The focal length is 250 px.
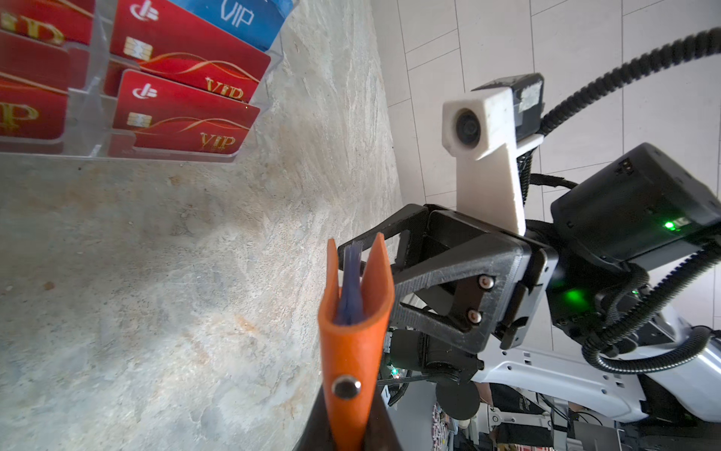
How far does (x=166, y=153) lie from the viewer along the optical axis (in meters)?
0.17

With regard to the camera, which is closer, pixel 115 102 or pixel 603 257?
pixel 115 102

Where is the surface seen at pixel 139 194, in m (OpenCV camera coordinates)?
(-0.136, -0.029, 0.165)

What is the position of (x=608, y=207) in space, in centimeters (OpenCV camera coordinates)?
(16.2, -1.9, 15.6)

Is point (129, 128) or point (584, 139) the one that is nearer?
point (129, 128)

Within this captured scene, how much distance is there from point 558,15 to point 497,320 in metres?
0.66

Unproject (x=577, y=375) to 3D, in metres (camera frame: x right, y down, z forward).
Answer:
(0.312, 0.170, 0.338)

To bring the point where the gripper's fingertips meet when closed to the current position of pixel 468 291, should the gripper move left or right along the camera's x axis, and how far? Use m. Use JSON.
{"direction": "right", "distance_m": 0.070}

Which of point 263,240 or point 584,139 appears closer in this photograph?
point 263,240

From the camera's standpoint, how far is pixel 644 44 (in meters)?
0.46

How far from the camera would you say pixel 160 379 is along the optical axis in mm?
166

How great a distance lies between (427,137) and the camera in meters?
0.65

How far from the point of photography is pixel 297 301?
0.936 feet

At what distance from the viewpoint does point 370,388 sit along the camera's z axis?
0.06 metres

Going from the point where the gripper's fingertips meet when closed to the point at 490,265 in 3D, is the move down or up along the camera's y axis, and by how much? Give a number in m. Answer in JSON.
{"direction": "up", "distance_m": 0.039}

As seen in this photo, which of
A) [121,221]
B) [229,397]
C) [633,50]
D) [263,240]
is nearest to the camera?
[121,221]

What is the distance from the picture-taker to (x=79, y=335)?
5.33 inches

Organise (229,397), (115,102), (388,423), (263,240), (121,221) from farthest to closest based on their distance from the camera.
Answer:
(263,240) → (229,397) → (121,221) → (115,102) → (388,423)

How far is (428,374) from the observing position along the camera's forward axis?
409mm

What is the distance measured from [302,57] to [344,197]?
185mm

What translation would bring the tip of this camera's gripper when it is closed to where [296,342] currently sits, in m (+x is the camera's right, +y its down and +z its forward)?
(-0.056, 0.054, 0.183)

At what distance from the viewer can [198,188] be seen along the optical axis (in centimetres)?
19.9

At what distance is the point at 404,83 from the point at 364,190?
0.36 metres

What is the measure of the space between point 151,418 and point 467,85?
2.426 ft

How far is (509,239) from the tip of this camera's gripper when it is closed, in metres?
0.11

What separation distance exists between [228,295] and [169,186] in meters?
0.09

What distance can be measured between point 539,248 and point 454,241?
1.84 inches
